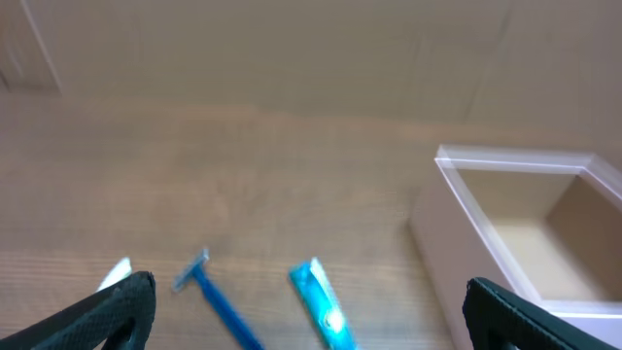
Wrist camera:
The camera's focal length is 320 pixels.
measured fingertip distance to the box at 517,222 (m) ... 0.427
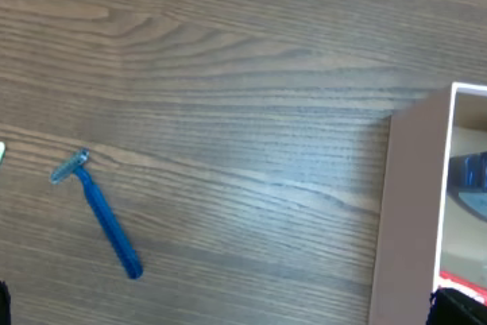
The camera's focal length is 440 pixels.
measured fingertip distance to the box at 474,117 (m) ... 0.326
